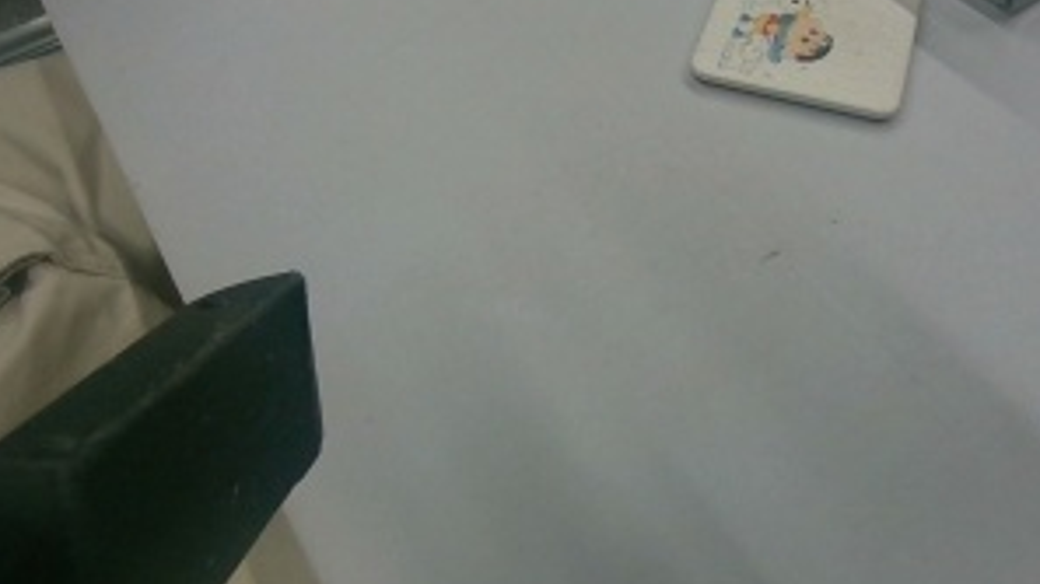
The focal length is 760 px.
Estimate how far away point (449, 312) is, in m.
0.180
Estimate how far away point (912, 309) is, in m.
0.175
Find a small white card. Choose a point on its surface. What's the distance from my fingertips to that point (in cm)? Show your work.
Where the fingertips would meet: at (674, 308), depth ≈ 11.2 cm
Small white card: at (810, 33), depth ≈ 21.7 cm
Forward = object depth - fingertip depth = 21.7 - 11.2 = 10.5 cm
Right of the fingertips ≈ 4.8 cm
Down from the fingertips ≈ -7.1 cm
Straight-line distance = √(forward² + right² + down²) = √(10.5² + 4.8² + (-7.1)²) = 13.6 cm
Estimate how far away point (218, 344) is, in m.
0.070
